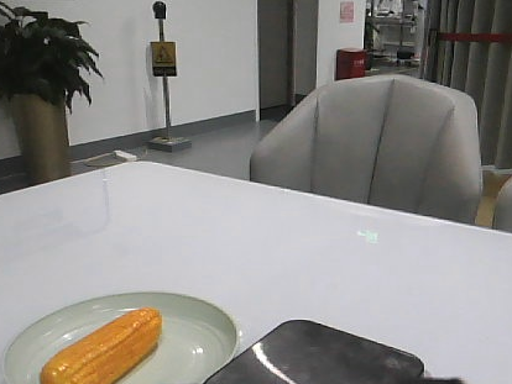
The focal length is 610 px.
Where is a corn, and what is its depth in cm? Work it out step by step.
Location: (90, 364)
Edge pixels: (87, 336), (118, 378)
Span in the image = √((118 − 87)² + (378 − 336)²) = 52 px
Physical span ≈ 4.3 cm
Distance = focal length × physical span ÷ span in the image = 610 × 4.3 ÷ 52 = 50.4 cm
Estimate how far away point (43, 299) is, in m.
0.67
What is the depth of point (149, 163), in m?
1.22
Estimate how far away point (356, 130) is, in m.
1.28
